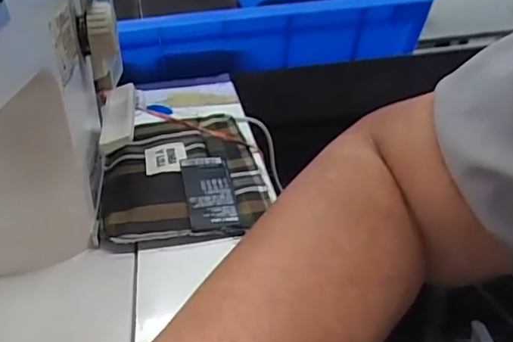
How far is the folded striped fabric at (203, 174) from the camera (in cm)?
46.6
